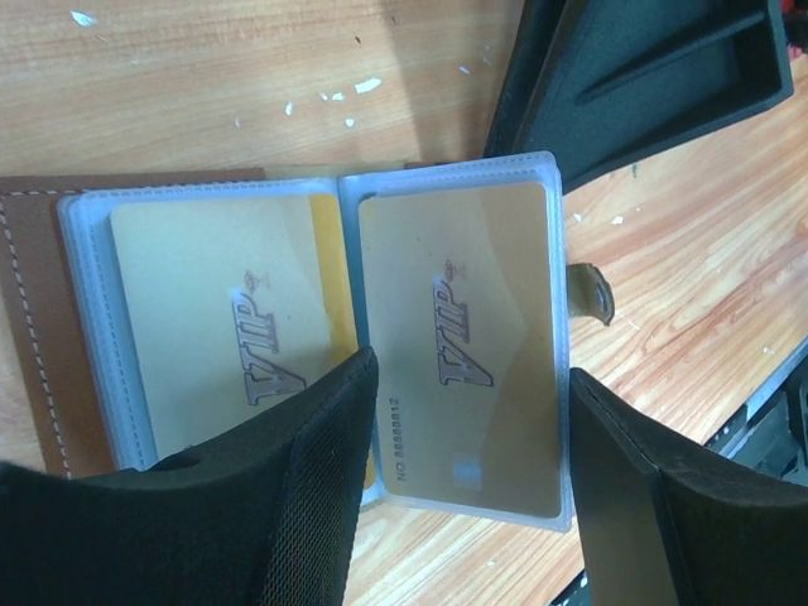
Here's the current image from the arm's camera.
Measure the sideways offset of the wallet @ [19, 198] from the jaws.
A. 9.6 centimeters to the left
B. 9.6 centimeters to the right
A. 9.6 centimeters to the left
please estimate depth for the wallet @ [19, 198]
A. 5.4 centimeters
B. 2.5 centimeters
C. 1.2 centimeters
D. 11.5 centimeters
D. 11.5 centimeters
